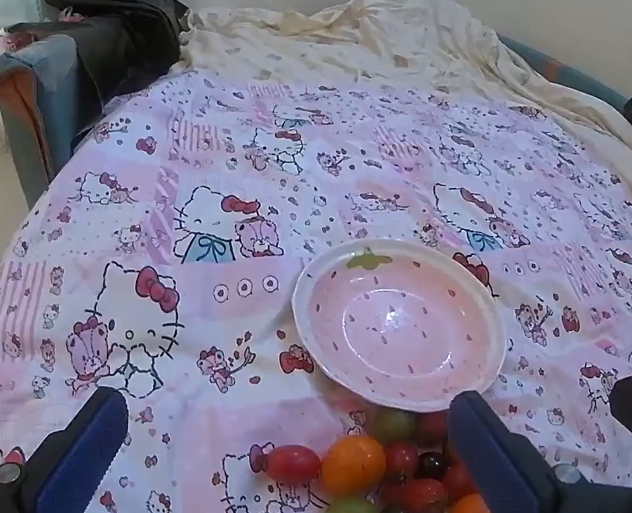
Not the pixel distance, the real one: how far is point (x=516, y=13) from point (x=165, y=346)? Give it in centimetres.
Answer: roughly 171.1 centimetres
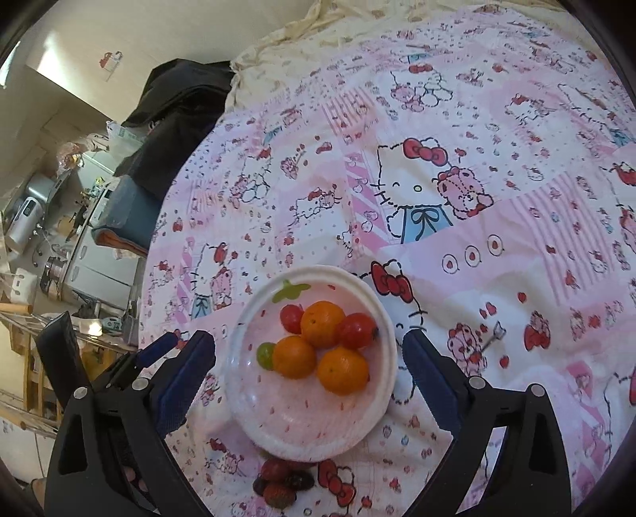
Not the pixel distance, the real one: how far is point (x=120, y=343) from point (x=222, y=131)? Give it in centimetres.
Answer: roughly 143.7 centimetres
